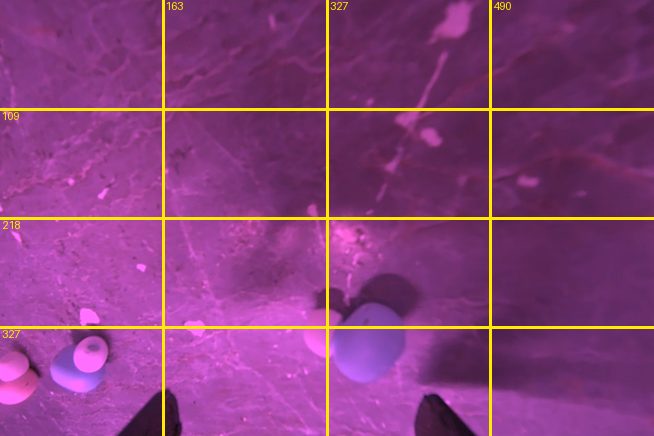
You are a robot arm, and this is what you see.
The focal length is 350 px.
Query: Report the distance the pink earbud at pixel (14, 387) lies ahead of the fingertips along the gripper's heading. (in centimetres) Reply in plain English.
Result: In the gripper's forward direction, the gap from the tips to the pink earbud at pixel (14, 387) measures 5.3 centimeters.
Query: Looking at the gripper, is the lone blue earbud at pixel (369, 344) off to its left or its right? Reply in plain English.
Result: The lone blue earbud at pixel (369, 344) lies to the gripper's right.
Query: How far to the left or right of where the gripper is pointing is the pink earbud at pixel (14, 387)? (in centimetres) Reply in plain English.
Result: Measured left/right from the fingertips, the pink earbud at pixel (14, 387) sits 13.4 centimeters to the left.
